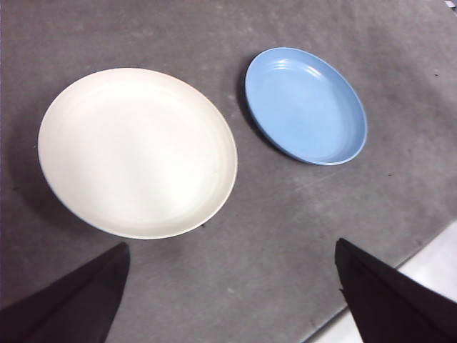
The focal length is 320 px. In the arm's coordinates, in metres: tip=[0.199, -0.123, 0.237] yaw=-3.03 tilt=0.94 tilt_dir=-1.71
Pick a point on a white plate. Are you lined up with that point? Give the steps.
White plate: at (137, 150)
Spot straight below the gripper: (158, 319)
Error right in the picture ≈ -0.045 m
Error up in the picture ≈ 0.169 m
Picture right, in the arm's axes = (cos(yaw), sin(yaw)) = (cos(-3.03), sin(-3.03)) = (-0.994, -0.111)
Picture up, in the arm's axes = (-sin(yaw), cos(yaw)) = (0.111, -0.994)
Move = error right * picture right + error up * picture up = -0.045 * (-0.994, -0.111) + 0.169 * (0.111, -0.994) = (0.063, -0.163) m
Goal = tip + move = (0.199, -0.123) + (0.063, -0.163) = (0.262, -0.286) m
Length of the move = sqrt(0.063^2 + (-0.163)^2) = 0.175 m
Lined up (within 0.02 m)? 0.175 >= 0.02, so no
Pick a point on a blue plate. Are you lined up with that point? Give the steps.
Blue plate: at (305, 106)
Spot straight below the gripper: (158, 319)
Error right in the picture ≈ 0.181 m
Error up in the picture ≈ 0.298 m
Picture right, in the arm's axes = (cos(yaw), sin(yaw)) = (cos(-3.03), sin(-3.03)) = (-0.994, -0.111)
Picture up, in the arm's axes = (-sin(yaw), cos(yaw)) = (0.111, -0.994)
Move = error right * picture right + error up * picture up = 0.181 * (-0.994, -0.111) + 0.298 * (0.111, -0.994) = (-0.147, -0.316) m
Goal = tip + move = (0.199, -0.123) + (-0.147, -0.316) = (0.052, -0.439) m
Length of the move = sqrt((-0.147)^2 + (-0.316)^2) = 0.349 m
Lined up (within 0.02 m)? 0.349 >= 0.02, so no
